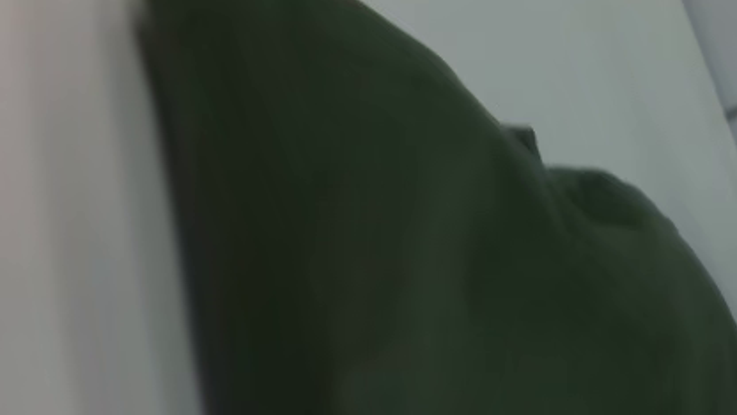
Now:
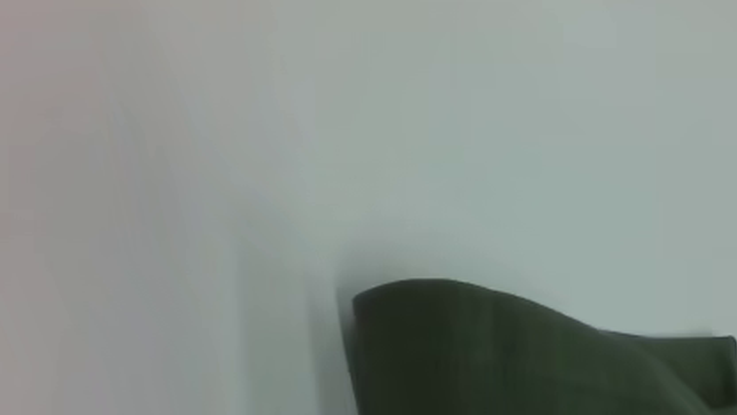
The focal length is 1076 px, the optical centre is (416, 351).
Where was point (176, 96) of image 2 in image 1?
out of view
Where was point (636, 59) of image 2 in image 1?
out of view
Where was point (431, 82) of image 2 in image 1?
out of view
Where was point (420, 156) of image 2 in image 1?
out of view
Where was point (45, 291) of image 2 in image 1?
out of view
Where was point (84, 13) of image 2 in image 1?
out of view
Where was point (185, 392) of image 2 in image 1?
out of view
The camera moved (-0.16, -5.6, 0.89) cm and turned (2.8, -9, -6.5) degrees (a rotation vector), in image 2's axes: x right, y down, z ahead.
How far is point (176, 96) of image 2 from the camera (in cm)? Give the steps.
In image 1: out of view, so can't triangulate
Estimated depth: about 22.6 cm
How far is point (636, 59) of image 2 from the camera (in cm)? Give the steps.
In image 1: out of view, so can't triangulate
Estimated depth: about 42.1 cm
